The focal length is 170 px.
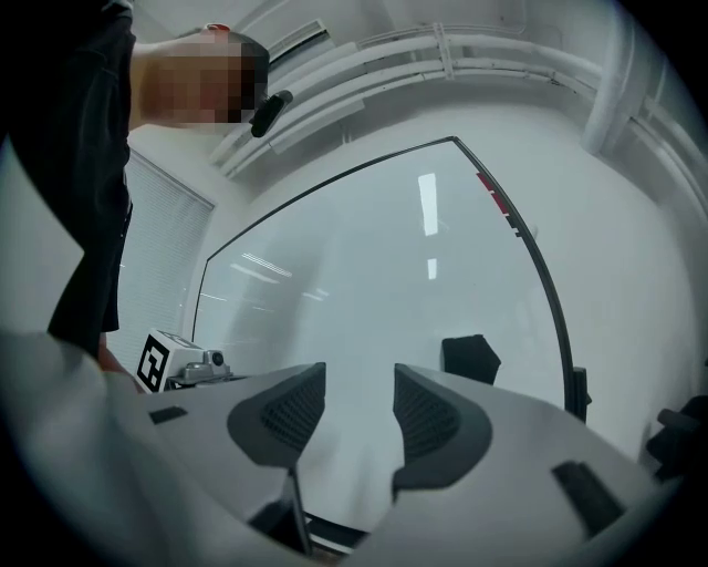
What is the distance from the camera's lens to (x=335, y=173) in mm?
993

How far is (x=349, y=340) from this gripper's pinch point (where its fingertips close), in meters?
0.193

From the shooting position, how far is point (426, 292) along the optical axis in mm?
261

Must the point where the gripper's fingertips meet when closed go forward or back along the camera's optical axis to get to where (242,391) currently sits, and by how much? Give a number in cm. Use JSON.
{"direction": "back", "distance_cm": 5.0}

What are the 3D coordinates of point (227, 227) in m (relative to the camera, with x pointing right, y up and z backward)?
(-1.122, 0.486, -1.216)

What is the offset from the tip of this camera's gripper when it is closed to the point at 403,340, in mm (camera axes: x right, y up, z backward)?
(84, -39, -148)

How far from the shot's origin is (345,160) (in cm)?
100.6

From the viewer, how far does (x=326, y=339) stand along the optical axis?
31.0cm

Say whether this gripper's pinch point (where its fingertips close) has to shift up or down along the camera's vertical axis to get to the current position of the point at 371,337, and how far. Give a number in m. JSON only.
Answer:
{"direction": "down", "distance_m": 0.040}

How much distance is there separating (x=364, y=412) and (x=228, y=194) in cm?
188.8

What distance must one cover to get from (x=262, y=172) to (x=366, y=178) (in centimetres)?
200.0

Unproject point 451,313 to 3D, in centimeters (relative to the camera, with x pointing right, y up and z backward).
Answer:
(14.9, -4.8, -23.6)

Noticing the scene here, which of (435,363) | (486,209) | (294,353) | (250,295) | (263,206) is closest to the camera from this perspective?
(435,363)

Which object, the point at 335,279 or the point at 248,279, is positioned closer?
the point at 335,279

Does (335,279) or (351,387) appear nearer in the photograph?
(351,387)

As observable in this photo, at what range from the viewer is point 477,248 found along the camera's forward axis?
0.244 meters

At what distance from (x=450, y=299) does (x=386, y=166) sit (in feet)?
1.212

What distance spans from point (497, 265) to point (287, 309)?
42.9 cm

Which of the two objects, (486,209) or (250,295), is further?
(250,295)

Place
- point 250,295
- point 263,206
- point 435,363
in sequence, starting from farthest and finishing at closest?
point 263,206 > point 250,295 > point 435,363

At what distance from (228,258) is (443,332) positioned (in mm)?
794

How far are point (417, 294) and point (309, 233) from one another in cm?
31.1

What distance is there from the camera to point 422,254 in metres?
0.283

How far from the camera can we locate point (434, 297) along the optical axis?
25.4cm

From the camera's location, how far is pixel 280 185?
128.7cm

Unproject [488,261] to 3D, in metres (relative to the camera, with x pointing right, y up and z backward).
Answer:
(0.217, 0.035, -0.230)

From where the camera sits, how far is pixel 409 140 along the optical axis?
32.77 inches
